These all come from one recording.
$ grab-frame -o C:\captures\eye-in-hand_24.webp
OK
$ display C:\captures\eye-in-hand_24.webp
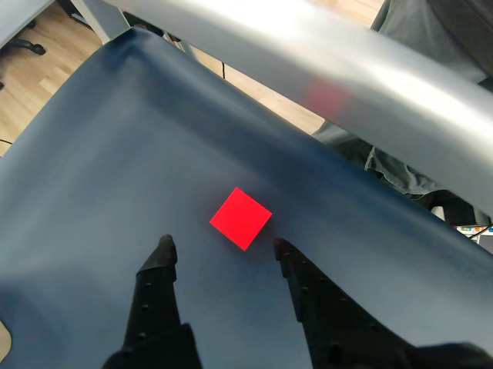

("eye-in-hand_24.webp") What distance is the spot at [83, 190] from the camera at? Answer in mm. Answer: 177
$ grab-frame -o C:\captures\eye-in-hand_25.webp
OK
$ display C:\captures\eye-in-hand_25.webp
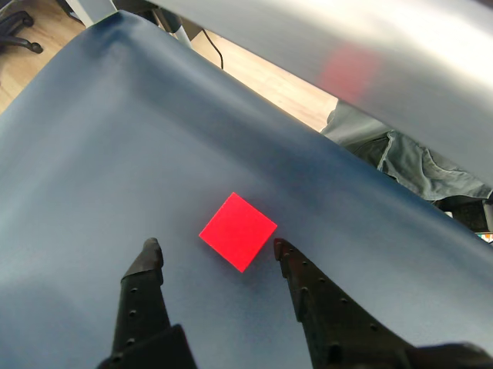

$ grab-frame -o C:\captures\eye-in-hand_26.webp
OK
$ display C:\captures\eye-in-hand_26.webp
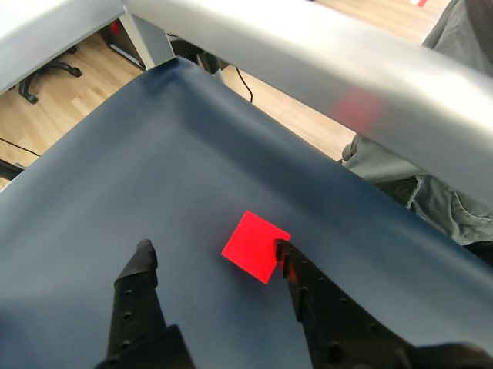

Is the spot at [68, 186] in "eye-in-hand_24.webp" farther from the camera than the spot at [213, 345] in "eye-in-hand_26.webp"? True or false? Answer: True.
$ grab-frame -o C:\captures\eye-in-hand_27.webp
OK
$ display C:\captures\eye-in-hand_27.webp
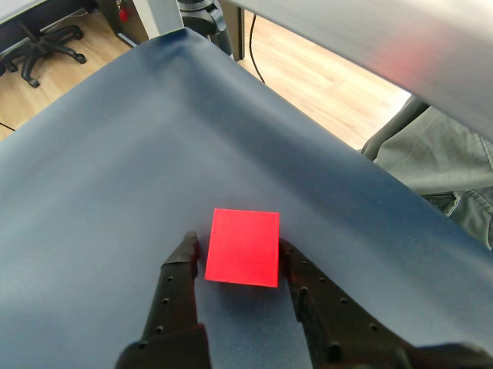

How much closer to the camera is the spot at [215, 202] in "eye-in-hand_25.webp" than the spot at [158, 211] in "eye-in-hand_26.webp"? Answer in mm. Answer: 24
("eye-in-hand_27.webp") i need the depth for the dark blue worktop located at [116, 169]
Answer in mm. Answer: 162
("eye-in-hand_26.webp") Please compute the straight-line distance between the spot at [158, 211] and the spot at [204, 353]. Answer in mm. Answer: 124
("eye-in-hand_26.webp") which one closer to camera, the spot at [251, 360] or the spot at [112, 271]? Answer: spot at [251, 360]
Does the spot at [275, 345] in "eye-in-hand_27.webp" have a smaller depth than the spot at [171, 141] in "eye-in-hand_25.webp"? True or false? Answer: True.
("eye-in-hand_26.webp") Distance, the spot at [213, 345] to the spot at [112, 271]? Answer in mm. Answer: 108
